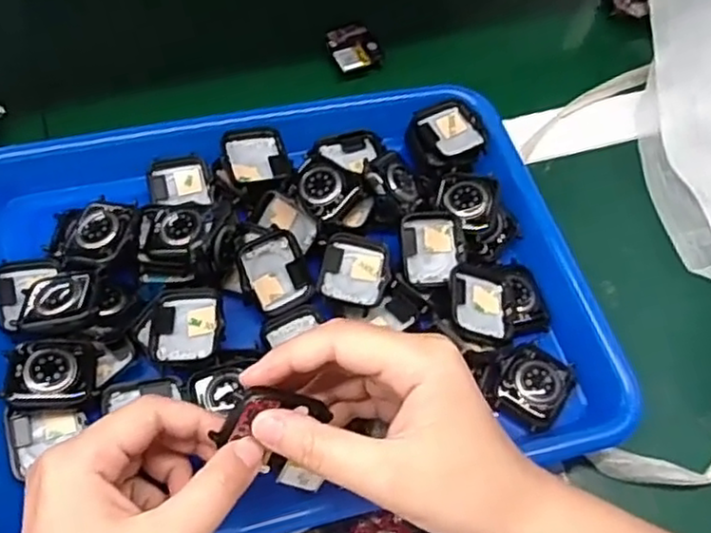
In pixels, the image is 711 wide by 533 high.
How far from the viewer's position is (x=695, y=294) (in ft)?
1.419

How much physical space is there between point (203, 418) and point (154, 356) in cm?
7.2

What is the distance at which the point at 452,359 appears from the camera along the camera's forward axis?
26.3cm

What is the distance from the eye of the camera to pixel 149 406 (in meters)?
0.265

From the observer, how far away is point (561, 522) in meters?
0.266

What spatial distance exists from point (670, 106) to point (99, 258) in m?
0.357

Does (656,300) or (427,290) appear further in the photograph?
(656,300)

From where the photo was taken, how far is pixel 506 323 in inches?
14.75

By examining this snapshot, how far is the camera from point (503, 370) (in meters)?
0.366

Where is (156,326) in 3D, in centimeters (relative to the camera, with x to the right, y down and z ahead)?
(-10.4, 3.1, 34.7)

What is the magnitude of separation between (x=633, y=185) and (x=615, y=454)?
200 millimetres

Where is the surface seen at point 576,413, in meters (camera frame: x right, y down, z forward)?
(0.116, 0.078, 0.364)

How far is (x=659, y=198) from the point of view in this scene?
471 millimetres

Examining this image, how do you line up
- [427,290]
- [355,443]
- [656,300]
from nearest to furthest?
[355,443] → [427,290] → [656,300]

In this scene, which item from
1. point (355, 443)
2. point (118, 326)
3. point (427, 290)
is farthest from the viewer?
point (427, 290)

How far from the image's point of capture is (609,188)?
18.97 inches

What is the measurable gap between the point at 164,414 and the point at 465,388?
0.393 feet

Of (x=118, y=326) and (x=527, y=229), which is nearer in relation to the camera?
(x=118, y=326)

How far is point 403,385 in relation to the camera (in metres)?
0.263

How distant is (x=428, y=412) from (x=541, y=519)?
62 millimetres

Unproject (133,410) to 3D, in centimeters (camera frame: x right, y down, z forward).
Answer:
(-8.7, 5.7, 26.0)

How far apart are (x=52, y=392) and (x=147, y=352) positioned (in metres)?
0.049

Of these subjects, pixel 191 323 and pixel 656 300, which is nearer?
pixel 191 323
